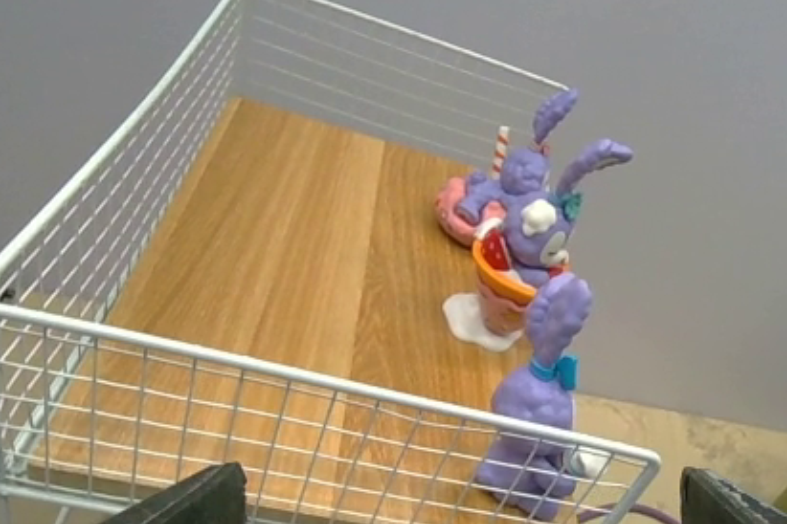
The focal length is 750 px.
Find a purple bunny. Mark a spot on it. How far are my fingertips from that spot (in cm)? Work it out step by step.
Where the fingertips would meet: at (459, 485), depth ≈ 14.8 cm
Purple bunny: at (540, 217), depth ≈ 30.2 cm
Forward = object depth - fingertip depth = 30.2 - 14.8 = 15.4 cm
Right of the fingertips ≈ 2.4 cm
Down from the fingertips ≈ -8.3 cm
Distance = √(forward² + right² + down²) = √(15.4² + 2.4² + (-8.3)²) = 17.7 cm
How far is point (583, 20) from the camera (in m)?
0.688
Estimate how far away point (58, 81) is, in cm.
67.2
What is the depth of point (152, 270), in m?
0.307
